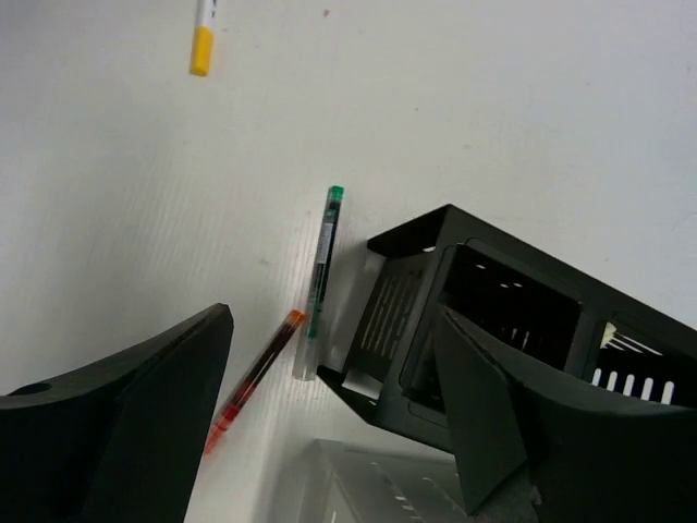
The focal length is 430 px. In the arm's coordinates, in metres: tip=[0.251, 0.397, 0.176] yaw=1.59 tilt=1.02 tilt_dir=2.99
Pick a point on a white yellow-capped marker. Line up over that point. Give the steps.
White yellow-capped marker: at (202, 48)
Going straight down, the gripper lands at: (278, 313)
Gap right in the picture ≈ -0.059 m
Gap up in the picture ≈ 0.183 m
Picture right, in the arm's axes = (cos(yaw), sin(yaw)) = (cos(1.59), sin(1.59)) = (-0.019, 1.000)
Picture up, in the arm's axes = (-sin(yaw), cos(yaw)) = (-1.000, -0.019)
Move = gap right × picture right + gap up × picture up = -0.059 × (-0.019, 1.000) + 0.183 × (-1.000, -0.019) = (-0.182, -0.062) m
New position = tip + move = (0.251, 0.397) + (-0.182, -0.062) = (0.069, 0.335) m
Length of the move = √((-0.182)² + (-0.062)²) = 0.192 m
Already lined up (within 0.02 m)? 0.192 ≥ 0.02, so no
